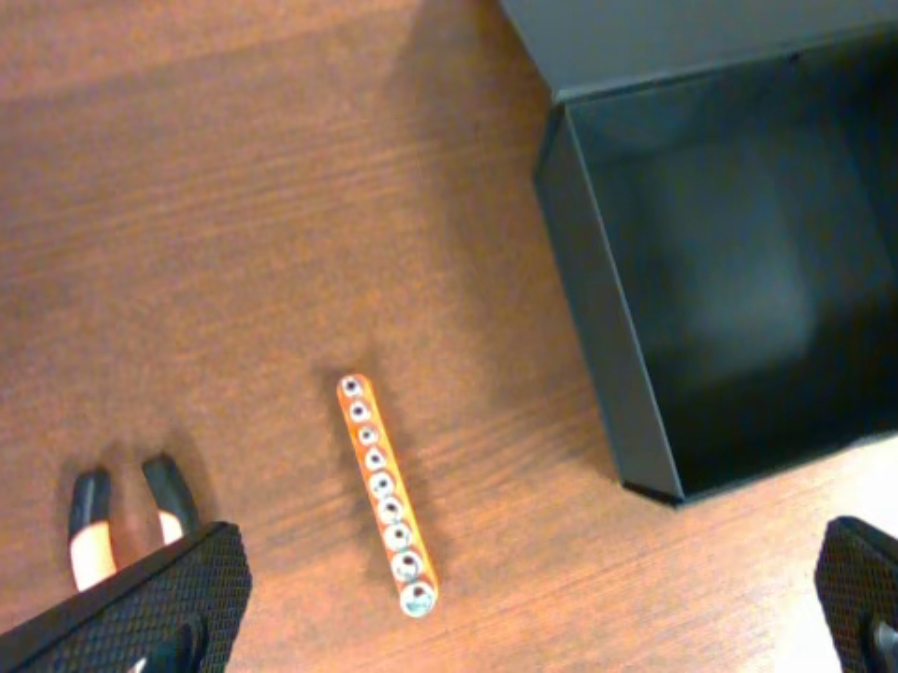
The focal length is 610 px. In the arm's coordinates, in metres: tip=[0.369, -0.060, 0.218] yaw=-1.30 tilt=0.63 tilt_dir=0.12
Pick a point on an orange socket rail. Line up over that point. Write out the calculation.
Orange socket rail: pixel (412, 569)
Going straight down, the gripper lands at: (488, 471)
Offset right in the picture ≈ -0.035 m
Offset up in the picture ≈ -0.045 m
Picture right, in the arm's axes = (cos(yaw), sin(yaw)) = (cos(-1.30), sin(-1.30)) = (0.267, -0.964)
Picture up, in the arm's axes = (-sin(yaw), cos(yaw)) = (0.964, 0.267)
Move = offset right × picture right + offset up × picture up = -0.035 × (0.267, -0.964) + (-0.045) × (0.964, 0.267) = (-0.053, 0.022) m
Target = tip + move = (0.369, -0.060) + (-0.053, 0.022) = (0.316, -0.038) m
Length of the move = √((-0.053)² + 0.022²) = 0.057 m
Lined up to begin with (within 0.02 m)? 0.057 ≥ 0.02, so no
